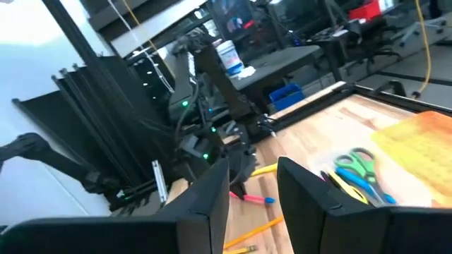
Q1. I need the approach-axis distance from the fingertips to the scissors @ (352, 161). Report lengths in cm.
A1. 31.6

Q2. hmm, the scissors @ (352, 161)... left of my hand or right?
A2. right

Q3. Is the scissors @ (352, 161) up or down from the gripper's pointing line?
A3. down

